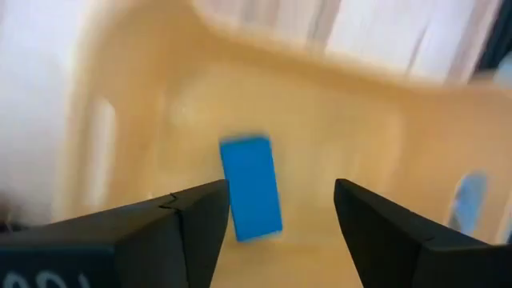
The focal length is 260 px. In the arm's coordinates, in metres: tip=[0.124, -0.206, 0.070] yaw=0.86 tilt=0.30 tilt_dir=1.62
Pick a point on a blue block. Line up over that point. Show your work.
Blue block: pixel (251, 188)
Spot straight below the gripper: (256, 165)
Error right in the picture ≈ -0.003 m
Error up in the picture ≈ -0.015 m
Picture right, in the arm's axes = (cos(yaw), sin(yaw)) = (cos(0.86), sin(0.86)) = (0.652, 0.758)
Picture up, in the arm's axes = (-sin(yaw), cos(yaw)) = (-0.758, 0.652)
Move = error right × picture right + error up × picture up = -0.003 × (0.652, 0.758) + (-0.015) × (-0.758, 0.652) = (0.009, -0.012) m
Goal = tip + move = (0.124, -0.206) + (0.009, -0.012) = (0.133, -0.218) m
Distance to move = √(0.009² + (-0.012)²) = 0.015 m
Lined up before moving (within 0.02 m)? 0.015 < 0.02, so yes
